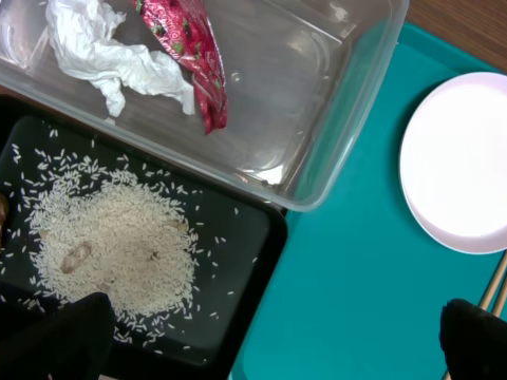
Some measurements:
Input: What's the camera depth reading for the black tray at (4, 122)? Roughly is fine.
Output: Approx. 292 mm
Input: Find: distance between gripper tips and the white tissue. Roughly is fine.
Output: Approx. 261 mm
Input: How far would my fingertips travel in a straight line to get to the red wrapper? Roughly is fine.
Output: Approx. 271 mm
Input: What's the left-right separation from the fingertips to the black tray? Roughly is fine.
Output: 237 mm left
